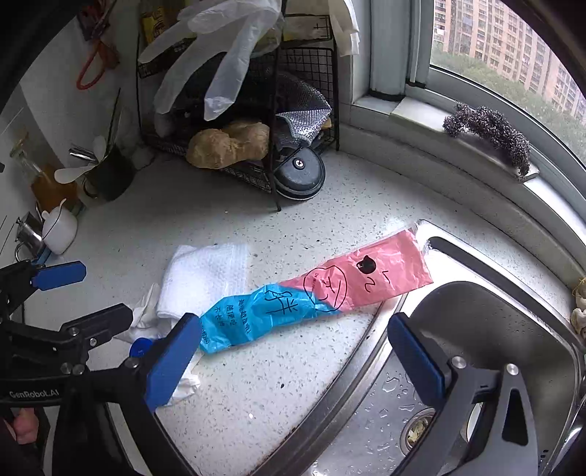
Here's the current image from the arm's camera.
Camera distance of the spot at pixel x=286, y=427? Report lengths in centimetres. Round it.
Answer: 13 centimetres.
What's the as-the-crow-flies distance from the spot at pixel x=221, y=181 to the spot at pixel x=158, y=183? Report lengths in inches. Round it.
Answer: 5 inches.
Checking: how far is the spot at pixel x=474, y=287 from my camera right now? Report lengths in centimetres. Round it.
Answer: 18 centimetres.
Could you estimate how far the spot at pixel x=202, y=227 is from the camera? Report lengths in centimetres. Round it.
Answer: 24 centimetres.
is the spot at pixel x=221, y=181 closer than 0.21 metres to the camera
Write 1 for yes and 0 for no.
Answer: 0
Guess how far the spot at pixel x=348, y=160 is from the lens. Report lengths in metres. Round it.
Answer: 0.28 metres.
